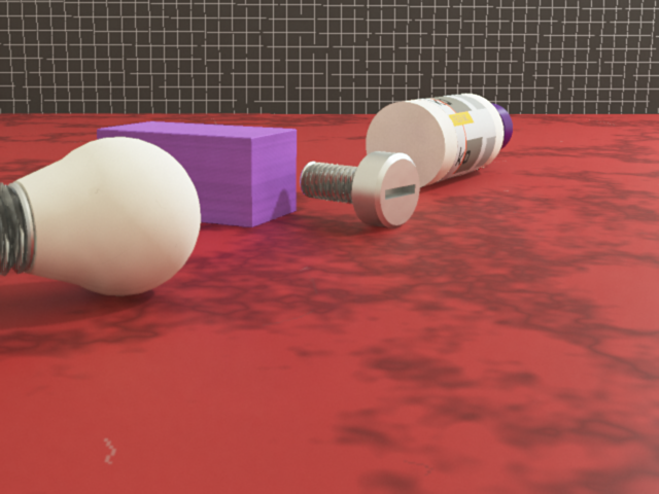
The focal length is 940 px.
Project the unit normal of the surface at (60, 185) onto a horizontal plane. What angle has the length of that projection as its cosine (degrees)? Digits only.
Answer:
47
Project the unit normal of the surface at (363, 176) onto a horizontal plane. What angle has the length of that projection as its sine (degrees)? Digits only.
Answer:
63
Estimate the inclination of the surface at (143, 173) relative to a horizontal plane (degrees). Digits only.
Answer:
49
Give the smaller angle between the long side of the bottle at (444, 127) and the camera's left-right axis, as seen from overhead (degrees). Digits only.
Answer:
59
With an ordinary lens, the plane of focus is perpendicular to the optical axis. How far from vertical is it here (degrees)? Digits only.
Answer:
13
